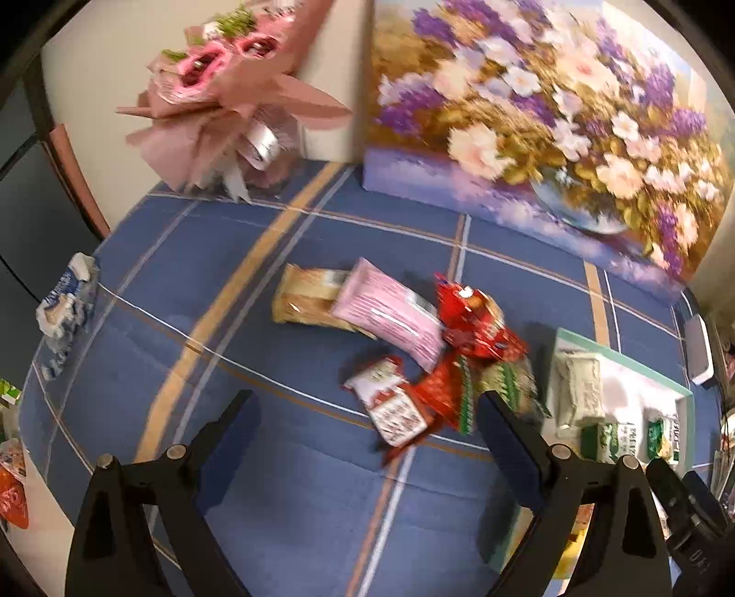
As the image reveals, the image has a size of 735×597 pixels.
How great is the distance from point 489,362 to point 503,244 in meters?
0.190

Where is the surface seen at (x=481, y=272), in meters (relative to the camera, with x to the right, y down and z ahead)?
(0.130, -0.049, 0.295)

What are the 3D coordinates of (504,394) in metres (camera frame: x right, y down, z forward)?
(0.103, 0.059, 0.187)

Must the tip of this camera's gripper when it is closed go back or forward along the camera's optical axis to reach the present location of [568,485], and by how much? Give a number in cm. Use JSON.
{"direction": "back", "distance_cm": 8.1}

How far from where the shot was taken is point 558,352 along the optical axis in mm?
227

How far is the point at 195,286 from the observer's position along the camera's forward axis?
0.284 m

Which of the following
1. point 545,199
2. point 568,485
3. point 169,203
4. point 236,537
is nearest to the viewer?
point 568,485

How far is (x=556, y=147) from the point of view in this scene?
0.239 metres

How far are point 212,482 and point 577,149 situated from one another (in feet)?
1.399

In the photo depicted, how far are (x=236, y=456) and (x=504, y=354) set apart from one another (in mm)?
211

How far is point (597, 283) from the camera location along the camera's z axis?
0.965 ft

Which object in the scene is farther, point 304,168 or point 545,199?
point 304,168

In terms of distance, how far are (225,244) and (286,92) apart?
0.201 metres

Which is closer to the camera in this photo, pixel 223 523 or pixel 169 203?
pixel 223 523

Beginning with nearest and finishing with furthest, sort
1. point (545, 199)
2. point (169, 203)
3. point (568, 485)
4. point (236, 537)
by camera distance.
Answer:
point (568, 485)
point (236, 537)
point (545, 199)
point (169, 203)

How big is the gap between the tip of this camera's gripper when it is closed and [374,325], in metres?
0.091

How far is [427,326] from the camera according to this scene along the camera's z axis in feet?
0.727

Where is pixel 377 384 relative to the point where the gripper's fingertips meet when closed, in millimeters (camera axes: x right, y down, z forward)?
(8, 16, 73)

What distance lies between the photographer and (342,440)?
0.656ft

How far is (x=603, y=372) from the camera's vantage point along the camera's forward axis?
215 millimetres

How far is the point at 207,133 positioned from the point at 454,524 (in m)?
0.451

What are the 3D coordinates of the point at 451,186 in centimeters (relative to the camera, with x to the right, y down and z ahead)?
(11.3, -17.2, 33.4)

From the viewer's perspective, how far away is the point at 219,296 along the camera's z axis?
0.275 metres

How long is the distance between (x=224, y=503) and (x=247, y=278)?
0.227m

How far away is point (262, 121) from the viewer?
24.5 cm

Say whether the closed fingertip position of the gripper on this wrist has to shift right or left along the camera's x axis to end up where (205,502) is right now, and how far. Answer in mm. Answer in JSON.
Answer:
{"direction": "left", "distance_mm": 44}
